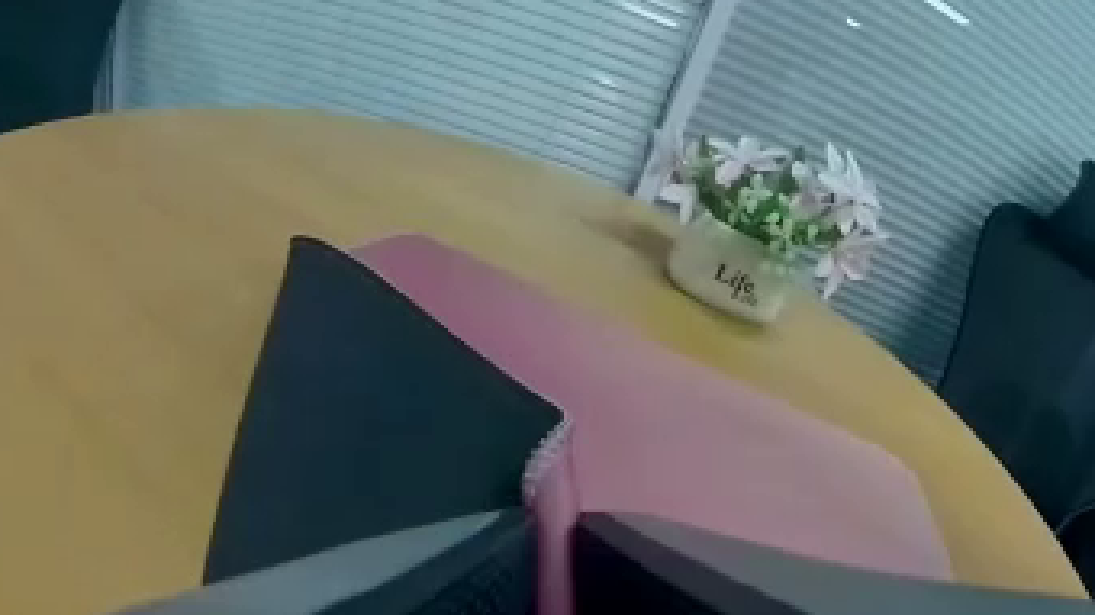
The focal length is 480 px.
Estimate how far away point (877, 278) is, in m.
0.779
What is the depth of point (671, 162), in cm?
46.9
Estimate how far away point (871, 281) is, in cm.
78.3
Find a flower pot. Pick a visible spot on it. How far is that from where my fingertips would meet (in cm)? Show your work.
Where the fingertips would meet: pixel (574, 504), depth ≈ 11.0 cm
Flower pot: pixel (726, 268), depth ≈ 45.2 cm
Ahead = object depth − fingertip depth = 45.2 − 11.0 = 34.2 cm
Right of the fingertips ≈ 17.0 cm
Down from the fingertips ≈ -6.5 cm
Straight-line distance = √(ahead² + right² + down²) = √(34.2² + 17.0² + (-6.5)²) = 38.7 cm
